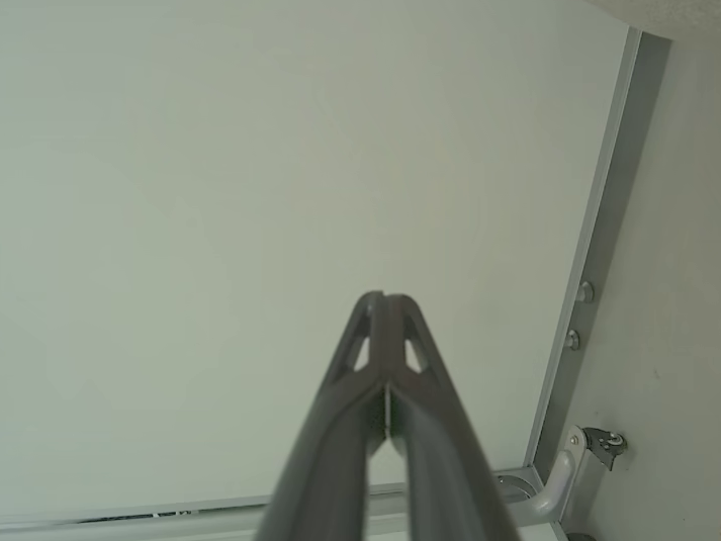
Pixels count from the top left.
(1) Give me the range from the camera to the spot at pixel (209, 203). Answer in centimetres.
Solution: around 72.8 centimetres
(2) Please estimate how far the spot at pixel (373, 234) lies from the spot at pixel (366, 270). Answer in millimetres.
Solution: around 61 millimetres
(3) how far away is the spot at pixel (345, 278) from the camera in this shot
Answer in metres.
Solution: around 0.810 metres
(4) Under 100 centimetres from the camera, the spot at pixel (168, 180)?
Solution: yep
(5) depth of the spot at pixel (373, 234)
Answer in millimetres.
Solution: around 782 millimetres
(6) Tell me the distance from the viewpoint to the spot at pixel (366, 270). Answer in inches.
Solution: around 31.8 inches
